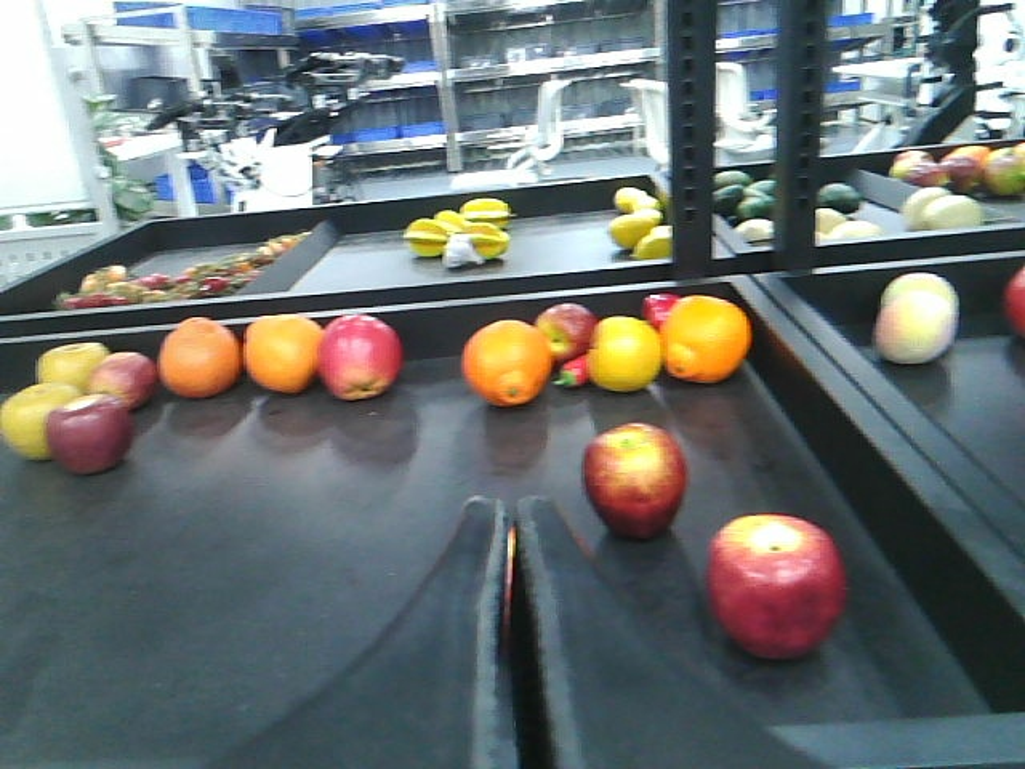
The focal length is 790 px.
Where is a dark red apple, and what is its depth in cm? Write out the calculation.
Pixel: (567, 324)
Opposite edges: (557, 304), (582, 352)
Apparent span = √((582 − 557)² + (352 − 304)²) = 54 px
Real span ≈ 6.5 cm
Distance = focal length × real span ÷ apparent span = 790 × 6.5 ÷ 54 = 95.1 cm
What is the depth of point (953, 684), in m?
0.449
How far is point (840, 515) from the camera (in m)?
0.613
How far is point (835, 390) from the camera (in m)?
0.662
